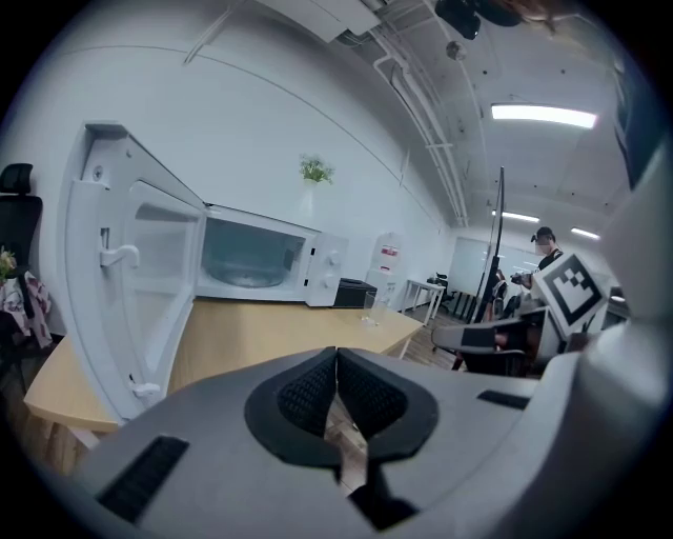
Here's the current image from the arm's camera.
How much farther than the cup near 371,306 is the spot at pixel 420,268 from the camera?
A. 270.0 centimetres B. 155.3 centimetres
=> A. 270.0 centimetres
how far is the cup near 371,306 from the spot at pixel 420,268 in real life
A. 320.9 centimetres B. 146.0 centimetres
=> A. 320.9 centimetres
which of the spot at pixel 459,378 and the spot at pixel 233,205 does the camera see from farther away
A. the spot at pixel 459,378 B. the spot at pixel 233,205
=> B. the spot at pixel 233,205
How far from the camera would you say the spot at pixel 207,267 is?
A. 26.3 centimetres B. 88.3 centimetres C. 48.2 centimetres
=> C. 48.2 centimetres
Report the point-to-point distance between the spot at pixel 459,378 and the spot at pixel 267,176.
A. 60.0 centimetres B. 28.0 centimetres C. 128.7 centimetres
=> C. 128.7 centimetres
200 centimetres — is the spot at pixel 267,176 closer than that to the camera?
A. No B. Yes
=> B. Yes
